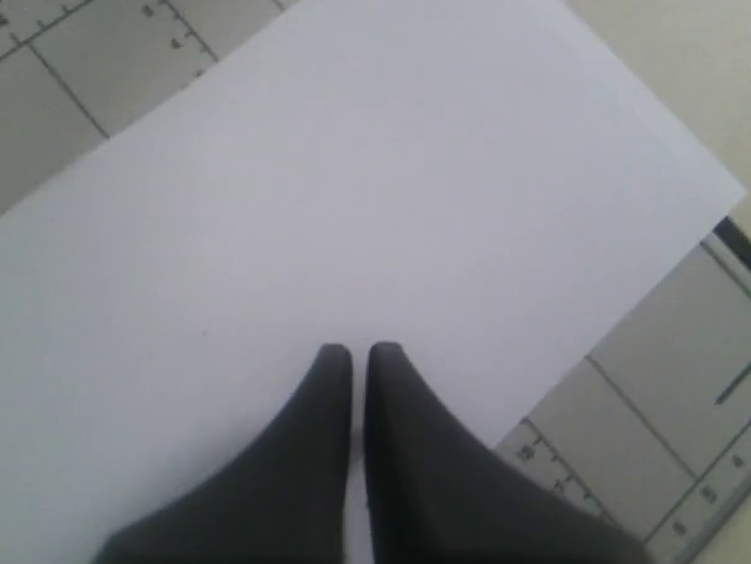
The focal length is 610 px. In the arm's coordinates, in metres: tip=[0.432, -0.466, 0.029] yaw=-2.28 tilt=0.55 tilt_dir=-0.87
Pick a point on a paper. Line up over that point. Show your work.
Paper: pixel (444, 178)
Where the gripper would land: (361, 423)
Gap right in the picture ≈ 0.021 m
Gap up in the picture ≈ 0.062 m
Picture right, in the arm's axes = (cos(yaw), sin(yaw)) = (cos(-2.28), sin(-2.28)) = (-0.651, -0.759)
Picture up, in the arm's axes = (-sin(yaw), cos(yaw)) = (0.759, -0.651)
Move = gap right × picture right + gap up × picture up = 0.021 × (-0.651, -0.759) + 0.062 × (0.759, -0.651) = (0.033, -0.056) m
Goal = tip + move = (0.432, -0.466) + (0.033, -0.056) = (0.465, -0.522) m
Distance to move = √(0.033² + (-0.056)²) = 0.065 m
Lined up already (within 0.02 m)? 0.065 ≥ 0.02, so no
